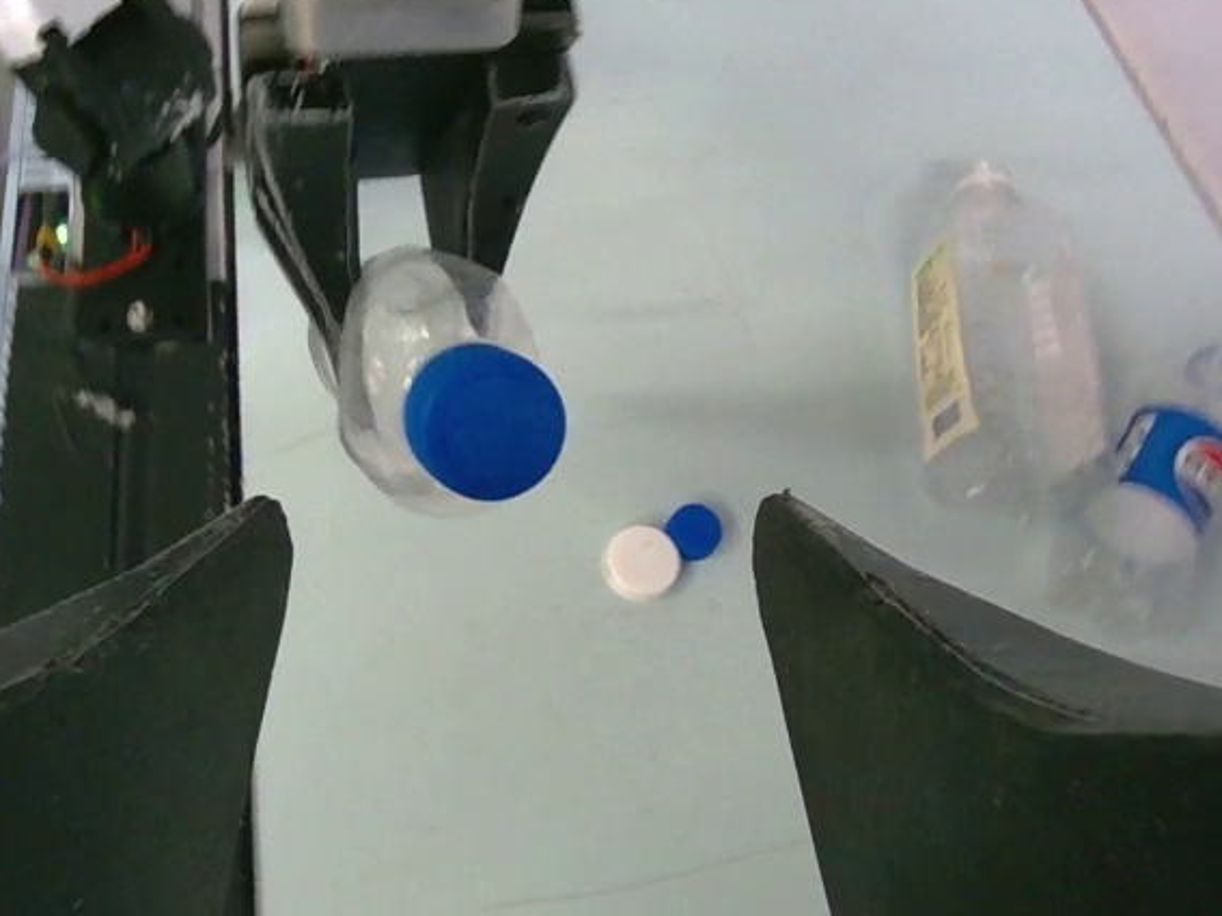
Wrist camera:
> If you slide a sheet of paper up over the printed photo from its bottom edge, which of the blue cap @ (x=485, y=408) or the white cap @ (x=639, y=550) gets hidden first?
the white cap
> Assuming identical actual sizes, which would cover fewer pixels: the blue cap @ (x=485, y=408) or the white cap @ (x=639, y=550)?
the white cap
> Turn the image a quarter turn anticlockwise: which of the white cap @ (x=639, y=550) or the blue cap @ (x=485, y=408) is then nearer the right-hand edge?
the white cap
